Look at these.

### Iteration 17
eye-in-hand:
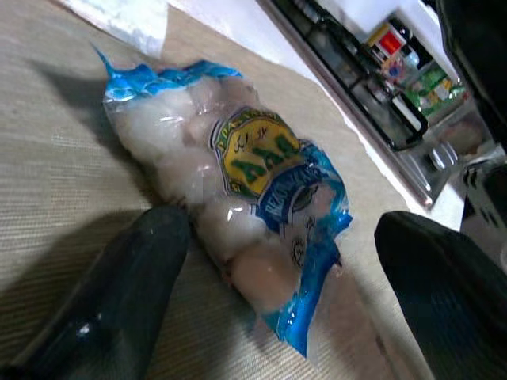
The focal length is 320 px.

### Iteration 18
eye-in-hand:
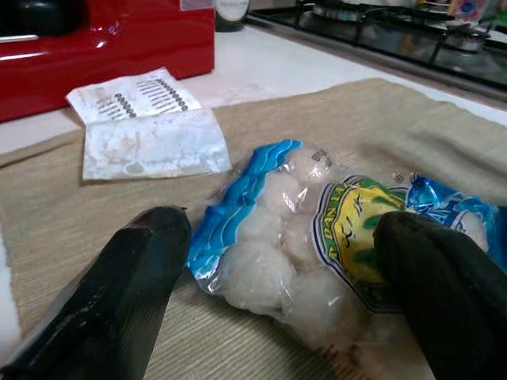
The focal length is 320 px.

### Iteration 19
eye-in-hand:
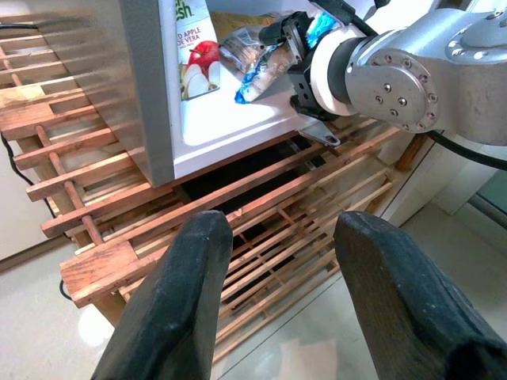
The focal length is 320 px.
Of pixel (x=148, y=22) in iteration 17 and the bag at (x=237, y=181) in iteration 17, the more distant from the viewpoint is pixel (x=148, y=22) in iteration 17.
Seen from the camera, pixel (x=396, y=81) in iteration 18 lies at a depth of 32 centimeters.
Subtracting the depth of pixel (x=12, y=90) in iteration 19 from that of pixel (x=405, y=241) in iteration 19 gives -26 centimeters.
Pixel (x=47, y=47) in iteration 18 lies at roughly 18 centimeters from the camera.
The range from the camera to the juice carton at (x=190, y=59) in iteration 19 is 31 centimeters.
